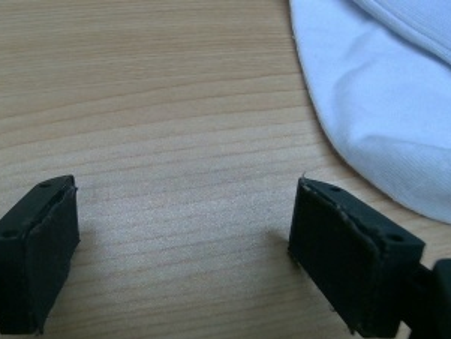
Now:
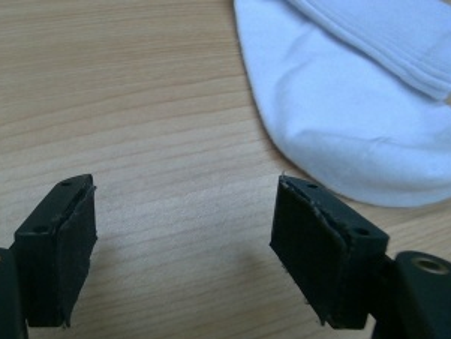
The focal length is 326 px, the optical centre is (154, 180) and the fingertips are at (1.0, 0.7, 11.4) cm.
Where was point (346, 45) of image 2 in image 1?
[416, 47]
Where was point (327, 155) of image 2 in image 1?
[398, 164]
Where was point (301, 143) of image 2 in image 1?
[367, 149]
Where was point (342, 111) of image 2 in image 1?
[411, 118]
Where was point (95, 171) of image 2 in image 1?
[134, 166]
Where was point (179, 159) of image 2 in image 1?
[228, 158]
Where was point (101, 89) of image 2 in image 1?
[145, 79]
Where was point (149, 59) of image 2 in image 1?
[196, 51]
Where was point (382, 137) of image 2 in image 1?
out of view
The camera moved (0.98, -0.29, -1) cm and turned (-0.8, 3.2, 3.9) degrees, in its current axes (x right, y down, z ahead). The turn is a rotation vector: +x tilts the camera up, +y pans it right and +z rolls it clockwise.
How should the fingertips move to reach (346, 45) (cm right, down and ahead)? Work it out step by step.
Same point in image 1: (416, 47)
Lens distortion: small
Corrected for the turn = (416, 47) rotated by (0.8, -3.2, -3.9) degrees = (379, 31)
Parallax in x = 379 - 346 = 33 px
Pixels from centre = 379 - 154 = 225 px
Depth = (focal length * move right - pixels from centre * move ahead) / parallax = (326 * 0.98 - 225 * (-1)) / 33 = (319.48 - (-225)) / 33 = 544.48 / 33 = 16.5 cm
Right of the camera = (x - centre x) * depth / focal length = (346 - 154) * 16.5 / 326 = 9.7 cm
Down from the camera = (y - centre y) * depth / focal length = (45 - 180) * 16.5 / 326 = -6.8 cm
Offset = (right, down, depth) - fingertips = (9.7, -6.8, 16.5) - (1.0, 0.7, 11.4) = (8.7, -7.5, 5.1) cm
Between the fingers? no
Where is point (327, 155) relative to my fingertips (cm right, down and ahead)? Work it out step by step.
Same point in image 1: (398, 164)
Lens distortion: small
Corrected for the turn = (398, 164) rotated by (0.8, -3.2, -3.9) degrees = (369, 145)
Parallax in x = 369 - 327 = 42 px
Pixels from centre = 369 - 154 = 215 px
Depth = (focal length * move right - pixels from centre * move ahead) / parallax = (326 * 0.98 - 215 * (-1)) / 42 = (319.48 - (-215)) / 42 = 534.48 / 42 = 12.7 cm
Right of the camera = (x - centre x) * depth / focal length = (327 - 154) * 12.7 / 326 = 6.7 cm
Down from the camera = (y - centre y) * depth / focal length = (155 - 180) * 12.7 / 326 = -1.0 cm
Offset = (right, down, depth) - fingertips = (6.7, -1.0, 12.7) - (1.0, 0.7, 11.4) = (5.7, -1.7, 1.3) cm
Between the fingers? no
